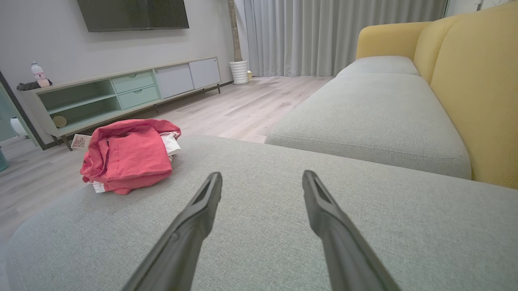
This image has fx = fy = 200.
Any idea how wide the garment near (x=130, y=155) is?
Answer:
15.3 cm
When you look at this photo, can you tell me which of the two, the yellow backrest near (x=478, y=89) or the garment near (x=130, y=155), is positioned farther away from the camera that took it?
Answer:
the yellow backrest
